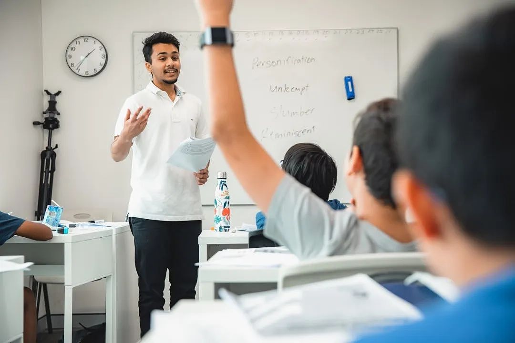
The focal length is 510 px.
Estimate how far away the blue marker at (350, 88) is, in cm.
423.8
